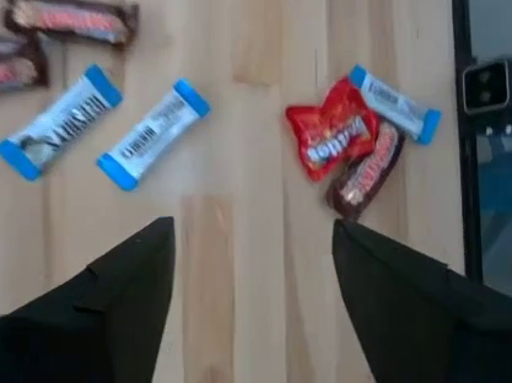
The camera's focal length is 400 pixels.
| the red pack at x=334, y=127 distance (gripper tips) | 24 centimeters |
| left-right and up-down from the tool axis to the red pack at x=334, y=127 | 8 centimeters right, then 3 centimeters down |
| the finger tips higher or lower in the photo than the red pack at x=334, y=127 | lower |
